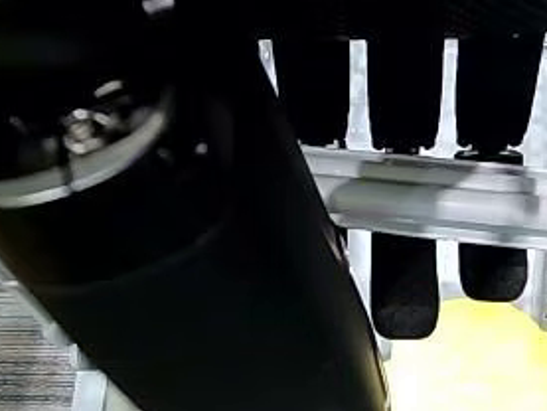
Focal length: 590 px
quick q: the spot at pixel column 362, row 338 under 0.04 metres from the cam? No.
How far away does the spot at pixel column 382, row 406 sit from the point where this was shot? 0.108 metres.
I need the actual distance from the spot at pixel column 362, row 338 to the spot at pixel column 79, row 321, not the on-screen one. 0.043 metres.
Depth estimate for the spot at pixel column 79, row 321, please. 0.071 metres.
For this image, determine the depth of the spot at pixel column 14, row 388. 0.722 metres.
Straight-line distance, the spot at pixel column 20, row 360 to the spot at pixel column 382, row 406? 0.716 metres.
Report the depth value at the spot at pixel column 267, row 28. 0.071 metres.
